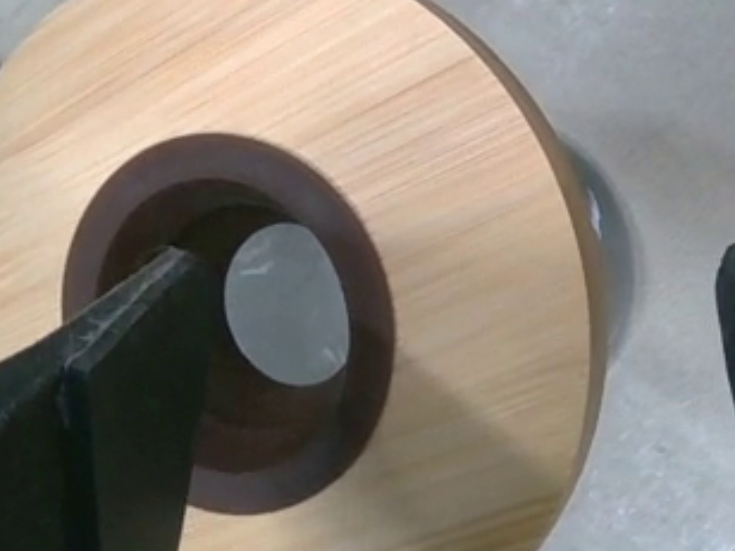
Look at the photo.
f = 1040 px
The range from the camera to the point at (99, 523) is 109 mm.
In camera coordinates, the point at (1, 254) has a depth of 185 mm.
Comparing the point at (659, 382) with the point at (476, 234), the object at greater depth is the point at (659, 382).
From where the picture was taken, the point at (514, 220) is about 145 mm away.
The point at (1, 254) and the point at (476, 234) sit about 87 mm from each other.
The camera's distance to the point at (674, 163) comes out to 271 mm.
